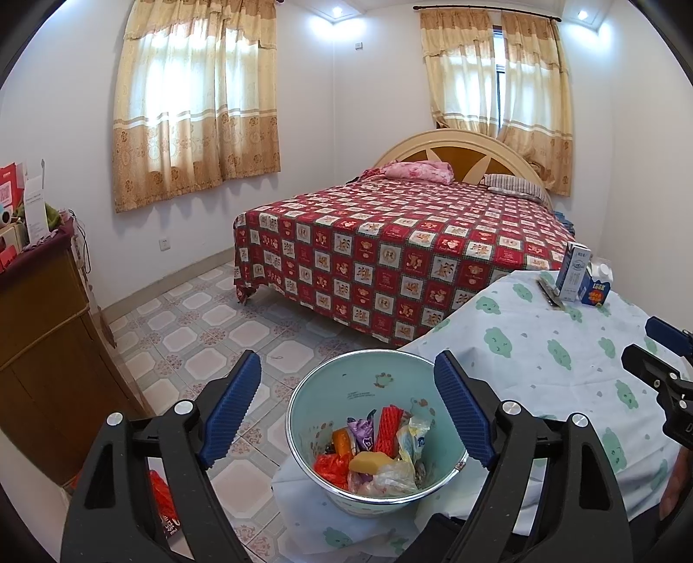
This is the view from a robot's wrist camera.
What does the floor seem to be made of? Patterned ceramic tiles
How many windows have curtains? Two windows have curtains.
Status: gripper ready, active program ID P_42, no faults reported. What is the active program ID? The active program ID is P_42.
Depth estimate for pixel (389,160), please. I'd estimate 8.8 feet.
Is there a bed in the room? Yes, there is.
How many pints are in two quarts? Four pints
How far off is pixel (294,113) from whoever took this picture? Around 7.5 feet.
